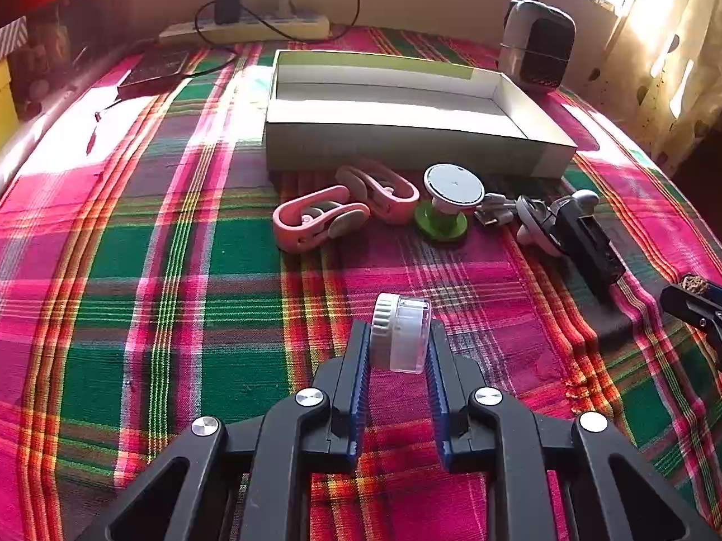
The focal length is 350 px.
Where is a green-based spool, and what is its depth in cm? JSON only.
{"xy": [446, 205], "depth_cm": 17.8}
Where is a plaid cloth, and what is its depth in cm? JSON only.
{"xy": [116, 255], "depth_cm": 14.3}
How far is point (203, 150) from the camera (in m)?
0.213
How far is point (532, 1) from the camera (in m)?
0.345
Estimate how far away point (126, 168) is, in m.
0.188
